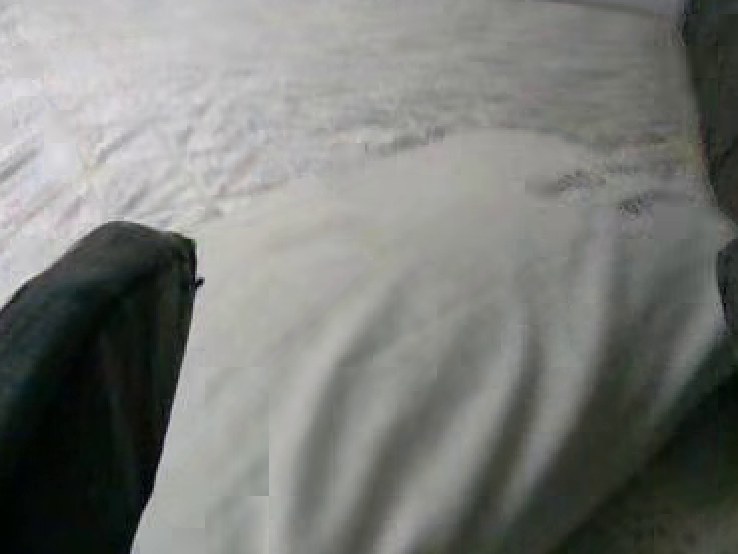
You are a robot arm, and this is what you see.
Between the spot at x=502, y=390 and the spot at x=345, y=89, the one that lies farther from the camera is the spot at x=345, y=89.
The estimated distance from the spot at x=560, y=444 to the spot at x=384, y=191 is 207 millimeters.
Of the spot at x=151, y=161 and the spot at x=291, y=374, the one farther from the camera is the spot at x=151, y=161.
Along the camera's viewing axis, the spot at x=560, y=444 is 437 millimeters out.
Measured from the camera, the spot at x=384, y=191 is 555 millimeters away.
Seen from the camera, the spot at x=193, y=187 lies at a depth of 841 millimeters.
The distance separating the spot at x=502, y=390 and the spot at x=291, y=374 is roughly 110 millimeters.
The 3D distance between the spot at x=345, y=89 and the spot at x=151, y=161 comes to 289 millimeters.
